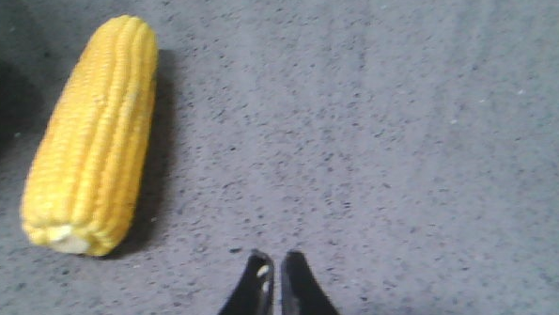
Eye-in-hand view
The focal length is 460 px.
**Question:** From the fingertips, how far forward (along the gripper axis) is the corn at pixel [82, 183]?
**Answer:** Roughly 9.6 cm.

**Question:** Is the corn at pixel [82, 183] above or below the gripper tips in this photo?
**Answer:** Above.

